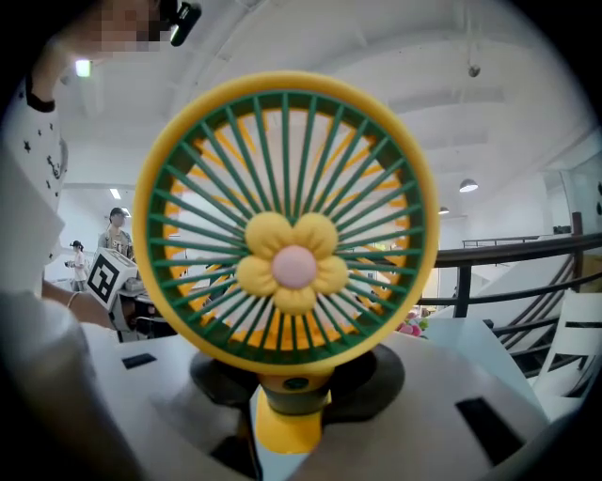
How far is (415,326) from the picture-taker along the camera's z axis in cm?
23.5

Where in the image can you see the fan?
(287,255)
